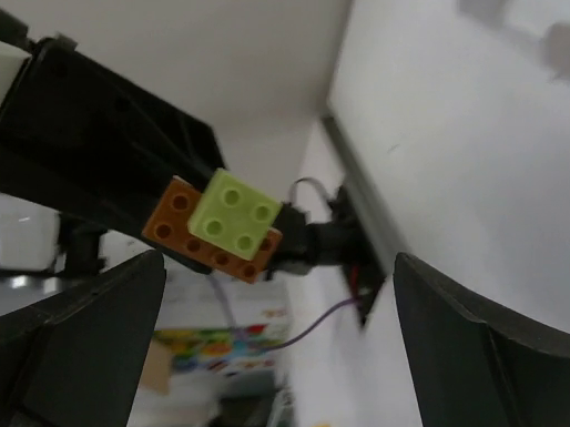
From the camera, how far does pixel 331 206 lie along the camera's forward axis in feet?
2.304

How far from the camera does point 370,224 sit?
1.864 ft

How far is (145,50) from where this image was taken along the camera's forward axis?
685 millimetres

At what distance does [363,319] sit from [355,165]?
225 mm

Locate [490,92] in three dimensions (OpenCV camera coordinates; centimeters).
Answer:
(17.6, -10.4, 36.4)

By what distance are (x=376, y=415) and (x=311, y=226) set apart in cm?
25.3

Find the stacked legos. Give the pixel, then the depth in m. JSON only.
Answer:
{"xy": [228, 220], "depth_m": 0.204}

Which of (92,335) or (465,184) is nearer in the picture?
(92,335)

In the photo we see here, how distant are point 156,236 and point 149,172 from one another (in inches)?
2.60

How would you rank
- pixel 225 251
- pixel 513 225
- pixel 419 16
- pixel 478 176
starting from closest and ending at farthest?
1. pixel 225 251
2. pixel 513 225
3. pixel 478 176
4. pixel 419 16

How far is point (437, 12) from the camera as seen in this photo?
1.462 feet

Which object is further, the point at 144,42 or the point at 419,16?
the point at 144,42

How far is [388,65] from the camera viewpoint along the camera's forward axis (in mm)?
553

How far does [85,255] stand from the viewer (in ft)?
1.772

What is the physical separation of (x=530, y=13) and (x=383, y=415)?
45.2 cm

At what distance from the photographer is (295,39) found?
709mm

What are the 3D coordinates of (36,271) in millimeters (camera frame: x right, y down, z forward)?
(-286, 66, 505)

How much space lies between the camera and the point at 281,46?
2.339 feet
